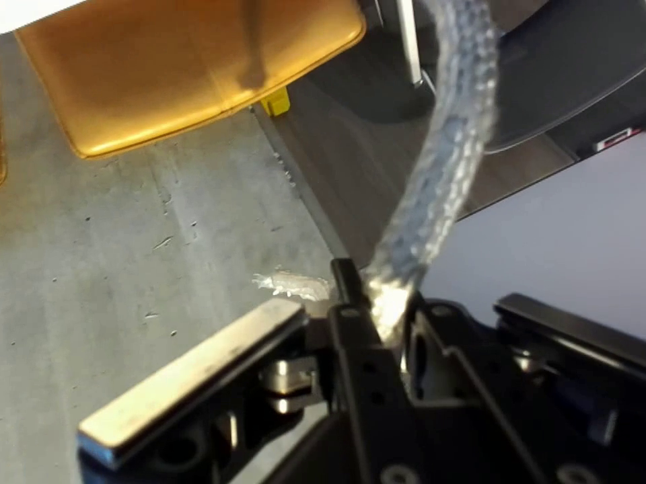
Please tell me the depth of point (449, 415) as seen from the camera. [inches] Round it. 4 in
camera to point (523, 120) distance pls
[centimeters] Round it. 117 cm
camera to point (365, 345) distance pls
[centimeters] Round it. 11 cm
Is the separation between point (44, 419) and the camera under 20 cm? No
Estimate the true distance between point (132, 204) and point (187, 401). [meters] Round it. 0.56 m
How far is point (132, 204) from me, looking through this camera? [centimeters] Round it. 61 cm
